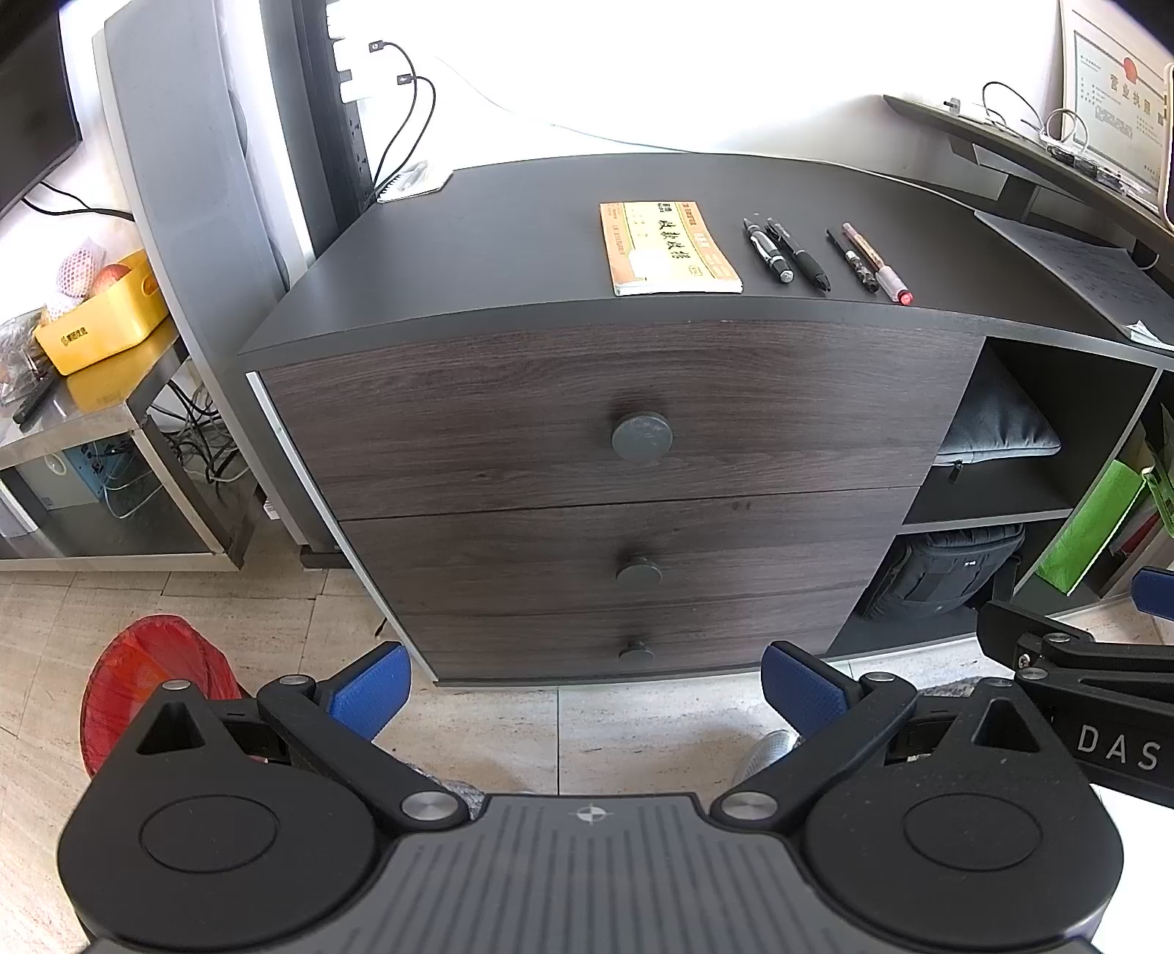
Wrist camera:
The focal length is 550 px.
If you wanted to hide one of these under the other, which would go on top, the round grey knob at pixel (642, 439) or the top drawer at pixel (519, 419)?
1: the round grey knob
2: the top drawer
Answer: 2
In a largest-first ranking, would it be wrong to place the top drawer at pixel (519, 419) ahead of the round grey knob?
1: no
2: yes
Answer: 1
If you convert top-origin pixel y to y-up coordinates using y' = height - y, which has the smaller y', the round grey knob or the tan booklet?
1: the round grey knob
2: the tan booklet
Answer: 1
